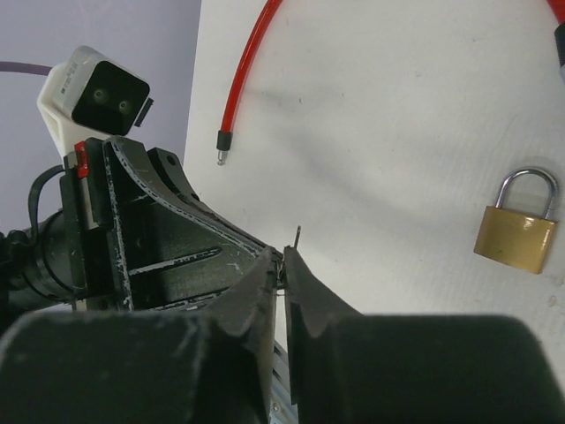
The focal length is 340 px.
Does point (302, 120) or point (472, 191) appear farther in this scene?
point (302, 120)

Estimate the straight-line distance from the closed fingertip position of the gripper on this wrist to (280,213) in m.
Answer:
0.24

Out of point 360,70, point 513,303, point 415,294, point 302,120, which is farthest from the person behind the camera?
point 302,120

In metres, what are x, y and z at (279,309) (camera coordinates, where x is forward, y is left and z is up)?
(0.401, 0.005, -0.111)

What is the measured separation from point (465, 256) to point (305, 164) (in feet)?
0.59

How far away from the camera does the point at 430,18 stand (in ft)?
0.81

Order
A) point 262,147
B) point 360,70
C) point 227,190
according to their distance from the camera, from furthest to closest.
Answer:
1. point 227,190
2. point 262,147
3. point 360,70

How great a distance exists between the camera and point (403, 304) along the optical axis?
0.892ft

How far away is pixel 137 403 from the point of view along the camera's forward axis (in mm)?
29

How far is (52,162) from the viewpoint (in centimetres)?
56.1

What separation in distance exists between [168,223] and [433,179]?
0.606ft

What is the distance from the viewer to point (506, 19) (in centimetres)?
20.8

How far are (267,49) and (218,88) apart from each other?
0.12 metres

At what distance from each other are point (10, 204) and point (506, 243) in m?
0.67

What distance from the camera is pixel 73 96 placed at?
19.8 cm

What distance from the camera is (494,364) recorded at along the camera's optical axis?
0.03 metres

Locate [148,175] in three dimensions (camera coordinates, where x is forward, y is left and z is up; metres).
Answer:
(0.188, 0.074, 0.021)

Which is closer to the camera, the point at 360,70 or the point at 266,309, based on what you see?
the point at 266,309

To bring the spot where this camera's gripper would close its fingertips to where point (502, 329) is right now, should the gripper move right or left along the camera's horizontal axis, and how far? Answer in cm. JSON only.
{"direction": "right", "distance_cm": 2.3}

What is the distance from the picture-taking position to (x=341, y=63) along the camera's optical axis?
1.030ft

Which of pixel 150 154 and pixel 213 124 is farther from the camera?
pixel 213 124

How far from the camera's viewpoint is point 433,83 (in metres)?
0.25

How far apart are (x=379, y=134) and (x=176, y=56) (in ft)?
1.59

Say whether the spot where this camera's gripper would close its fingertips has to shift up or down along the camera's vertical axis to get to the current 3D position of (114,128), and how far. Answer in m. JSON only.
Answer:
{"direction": "up", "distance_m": 0.073}

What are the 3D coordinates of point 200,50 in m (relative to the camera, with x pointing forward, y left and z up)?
(0.545, 0.132, 0.261)

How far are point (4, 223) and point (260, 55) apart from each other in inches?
19.30

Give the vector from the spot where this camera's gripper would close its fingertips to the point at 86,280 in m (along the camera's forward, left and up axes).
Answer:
(0.020, 0.097, -0.015)
